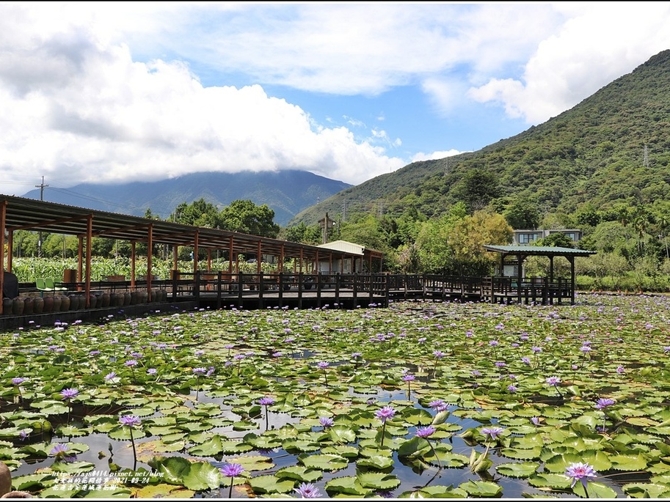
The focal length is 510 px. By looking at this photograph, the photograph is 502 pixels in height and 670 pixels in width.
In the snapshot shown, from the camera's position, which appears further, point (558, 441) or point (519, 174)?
point (519, 174)

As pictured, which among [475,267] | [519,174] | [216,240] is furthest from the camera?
[519,174]

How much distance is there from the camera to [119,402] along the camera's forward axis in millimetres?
4180

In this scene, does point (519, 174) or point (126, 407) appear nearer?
point (126, 407)

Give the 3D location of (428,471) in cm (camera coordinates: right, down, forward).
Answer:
(53, 127, 292)

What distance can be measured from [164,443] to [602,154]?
78.3 meters

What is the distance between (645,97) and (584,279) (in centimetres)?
3427

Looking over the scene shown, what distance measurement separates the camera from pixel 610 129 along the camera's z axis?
7023 cm

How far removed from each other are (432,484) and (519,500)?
582 millimetres

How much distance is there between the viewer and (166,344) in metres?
7.33

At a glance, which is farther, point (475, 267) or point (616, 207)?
point (616, 207)

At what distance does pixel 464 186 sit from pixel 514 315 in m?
61.4

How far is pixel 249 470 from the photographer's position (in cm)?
284

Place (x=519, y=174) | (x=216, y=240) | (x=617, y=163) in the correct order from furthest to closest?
(x=519, y=174) > (x=617, y=163) > (x=216, y=240)

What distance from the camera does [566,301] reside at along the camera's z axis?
70.4 feet

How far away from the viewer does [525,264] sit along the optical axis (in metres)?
39.6

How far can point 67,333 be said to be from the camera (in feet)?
27.1

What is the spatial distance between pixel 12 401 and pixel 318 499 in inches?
126

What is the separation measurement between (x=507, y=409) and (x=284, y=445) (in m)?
2.02

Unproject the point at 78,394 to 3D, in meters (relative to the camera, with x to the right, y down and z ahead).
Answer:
(-2.19, 1.23, 4.25)

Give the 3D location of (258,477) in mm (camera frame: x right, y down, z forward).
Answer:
(-403, 1195, 2653)

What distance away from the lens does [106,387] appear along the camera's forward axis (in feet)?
15.2

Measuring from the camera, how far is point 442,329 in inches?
397
